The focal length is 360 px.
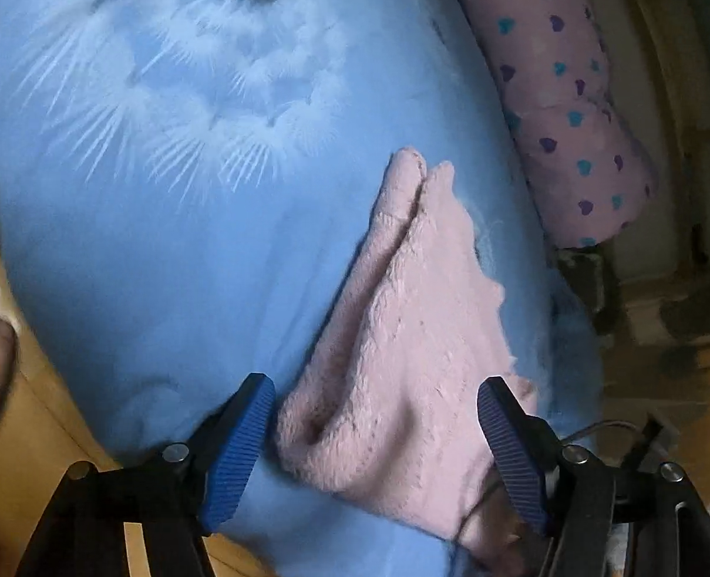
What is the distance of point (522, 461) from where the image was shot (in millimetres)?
76

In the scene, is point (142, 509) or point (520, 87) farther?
point (520, 87)

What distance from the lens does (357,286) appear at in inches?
6.40

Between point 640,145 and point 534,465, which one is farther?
point 640,145

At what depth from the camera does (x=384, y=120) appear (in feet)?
0.707

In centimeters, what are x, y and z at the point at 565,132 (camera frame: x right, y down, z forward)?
(50.9, -38.4, 71.3)

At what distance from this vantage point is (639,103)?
3.028 ft

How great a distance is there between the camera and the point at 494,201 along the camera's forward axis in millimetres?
465

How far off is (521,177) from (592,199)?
0.206 m

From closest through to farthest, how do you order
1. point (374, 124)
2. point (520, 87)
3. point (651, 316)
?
point (374, 124) < point (520, 87) < point (651, 316)

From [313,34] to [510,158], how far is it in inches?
24.85

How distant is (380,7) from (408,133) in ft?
0.445

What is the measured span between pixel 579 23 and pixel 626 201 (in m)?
0.499

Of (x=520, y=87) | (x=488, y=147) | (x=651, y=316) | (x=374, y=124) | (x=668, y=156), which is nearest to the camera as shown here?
(x=374, y=124)

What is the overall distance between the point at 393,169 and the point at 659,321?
156.7 centimetres

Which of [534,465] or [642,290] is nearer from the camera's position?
[534,465]

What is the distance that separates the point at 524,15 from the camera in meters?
0.608

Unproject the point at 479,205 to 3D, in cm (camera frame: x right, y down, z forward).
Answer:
(14.3, -9.6, 39.1)

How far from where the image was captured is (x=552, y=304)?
0.878 meters

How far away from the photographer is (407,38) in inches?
11.35

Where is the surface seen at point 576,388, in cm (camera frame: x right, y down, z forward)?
(52.7, 24.1, 72.4)

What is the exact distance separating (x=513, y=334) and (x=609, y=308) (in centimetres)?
114.2

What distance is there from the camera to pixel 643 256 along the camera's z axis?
1254 millimetres
